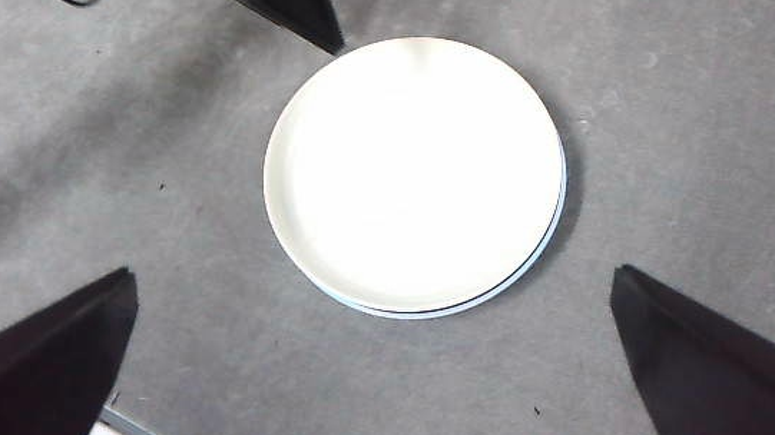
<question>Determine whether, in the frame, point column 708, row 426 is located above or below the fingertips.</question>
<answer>Below</answer>
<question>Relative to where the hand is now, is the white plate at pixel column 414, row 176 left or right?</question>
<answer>Right</answer>
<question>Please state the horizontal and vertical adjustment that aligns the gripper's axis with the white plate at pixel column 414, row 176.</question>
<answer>29 mm right, then 126 mm down</answer>
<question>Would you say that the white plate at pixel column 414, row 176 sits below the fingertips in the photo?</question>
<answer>No</answer>
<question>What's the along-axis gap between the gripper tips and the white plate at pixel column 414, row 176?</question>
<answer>317 mm</answer>
